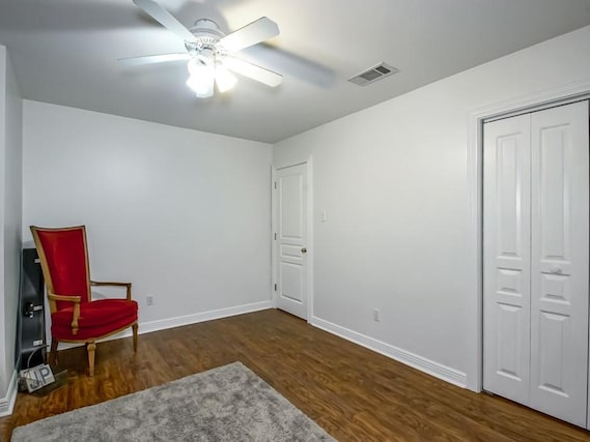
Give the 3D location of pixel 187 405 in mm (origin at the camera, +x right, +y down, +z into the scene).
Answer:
(-758, 1304, 2269)

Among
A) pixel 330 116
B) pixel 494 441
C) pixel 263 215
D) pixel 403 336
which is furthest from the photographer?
pixel 263 215

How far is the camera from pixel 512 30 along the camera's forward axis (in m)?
1.90

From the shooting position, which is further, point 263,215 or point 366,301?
point 263,215

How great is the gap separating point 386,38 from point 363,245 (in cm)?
197

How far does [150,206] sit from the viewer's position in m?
3.89

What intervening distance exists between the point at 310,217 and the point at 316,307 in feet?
3.79

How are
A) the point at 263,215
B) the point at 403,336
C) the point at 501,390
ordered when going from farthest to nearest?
the point at 263,215 → the point at 403,336 → the point at 501,390

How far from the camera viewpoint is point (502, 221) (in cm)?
230

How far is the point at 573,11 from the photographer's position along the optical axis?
171 cm

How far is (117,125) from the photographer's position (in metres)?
3.67

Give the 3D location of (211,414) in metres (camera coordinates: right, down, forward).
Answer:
(-0.56, 1.30, 2.15)

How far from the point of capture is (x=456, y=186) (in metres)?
2.51

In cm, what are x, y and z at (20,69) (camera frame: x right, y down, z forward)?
(-214, -118, 256)

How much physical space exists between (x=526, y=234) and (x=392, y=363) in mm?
1601

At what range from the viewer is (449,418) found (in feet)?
6.74

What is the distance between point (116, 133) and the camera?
3667 millimetres

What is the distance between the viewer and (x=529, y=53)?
6.87 ft

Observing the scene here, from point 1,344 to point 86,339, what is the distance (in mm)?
623

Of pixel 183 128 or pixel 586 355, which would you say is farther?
pixel 183 128

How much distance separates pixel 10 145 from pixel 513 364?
409 cm

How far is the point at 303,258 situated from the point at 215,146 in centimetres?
193

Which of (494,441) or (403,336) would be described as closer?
(494,441)
